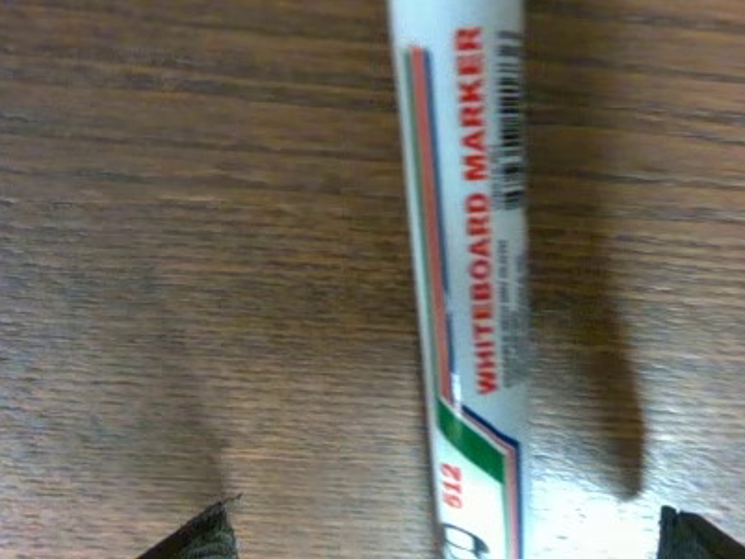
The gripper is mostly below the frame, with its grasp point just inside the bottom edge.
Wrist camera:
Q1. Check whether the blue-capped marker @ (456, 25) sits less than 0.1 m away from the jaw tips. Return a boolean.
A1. True

